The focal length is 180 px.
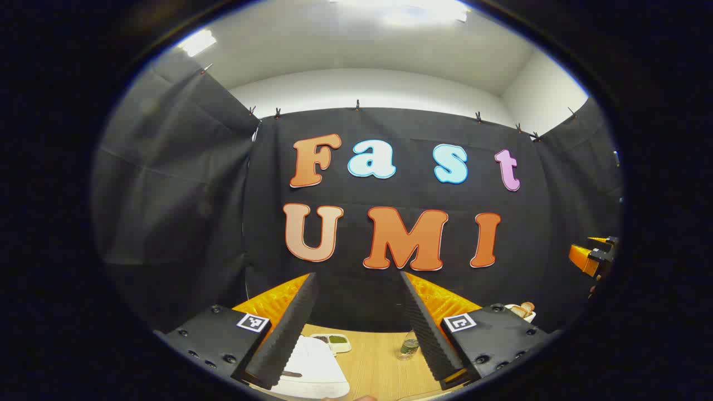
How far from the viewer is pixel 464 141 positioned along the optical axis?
79.6cm

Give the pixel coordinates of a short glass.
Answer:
(410, 346)

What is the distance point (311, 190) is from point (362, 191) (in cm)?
25.9

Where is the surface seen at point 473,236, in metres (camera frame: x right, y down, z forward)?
(0.544, 0.171, 0.695)

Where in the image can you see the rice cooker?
(309, 361)

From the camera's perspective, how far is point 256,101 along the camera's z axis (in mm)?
1105

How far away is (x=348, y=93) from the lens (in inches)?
42.45

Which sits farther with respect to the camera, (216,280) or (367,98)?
(367,98)

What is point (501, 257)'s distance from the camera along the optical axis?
0.649m

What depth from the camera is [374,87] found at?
111.7cm

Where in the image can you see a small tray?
[333,341]

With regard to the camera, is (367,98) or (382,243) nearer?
(382,243)

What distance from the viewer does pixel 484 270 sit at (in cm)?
65.4

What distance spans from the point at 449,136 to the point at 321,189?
0.762 metres

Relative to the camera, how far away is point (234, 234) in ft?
2.702

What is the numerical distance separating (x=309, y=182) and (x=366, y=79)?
1173 millimetres

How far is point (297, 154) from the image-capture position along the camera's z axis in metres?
0.926

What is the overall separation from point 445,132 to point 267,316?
106.0 cm

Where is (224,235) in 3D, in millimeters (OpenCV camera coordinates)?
(-706, 188, 746)

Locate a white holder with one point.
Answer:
(523, 311)

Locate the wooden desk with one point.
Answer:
(384, 361)

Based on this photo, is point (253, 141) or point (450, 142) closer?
point (450, 142)
